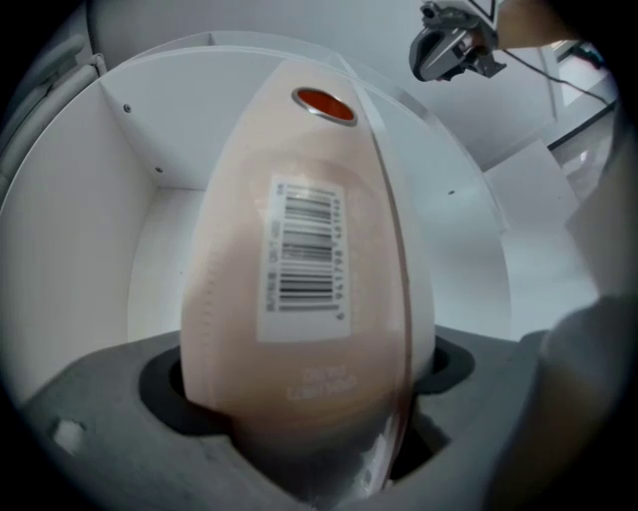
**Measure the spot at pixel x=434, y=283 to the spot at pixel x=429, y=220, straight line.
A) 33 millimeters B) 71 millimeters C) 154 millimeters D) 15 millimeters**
C) 154 millimeters

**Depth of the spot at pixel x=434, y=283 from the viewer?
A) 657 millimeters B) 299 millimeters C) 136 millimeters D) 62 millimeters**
B) 299 millimeters

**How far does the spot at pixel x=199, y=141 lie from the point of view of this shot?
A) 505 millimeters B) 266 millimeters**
B) 266 millimeters

